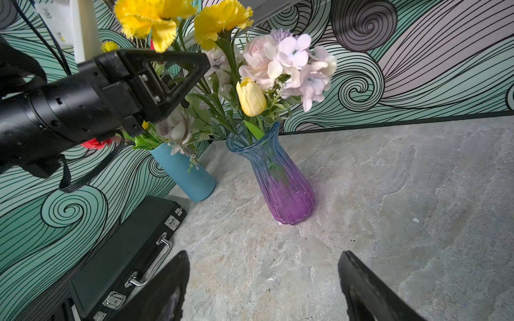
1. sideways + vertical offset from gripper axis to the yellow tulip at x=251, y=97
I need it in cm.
1.4 to the left; 5.4 up
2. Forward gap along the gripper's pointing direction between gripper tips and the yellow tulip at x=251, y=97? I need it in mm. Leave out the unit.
157
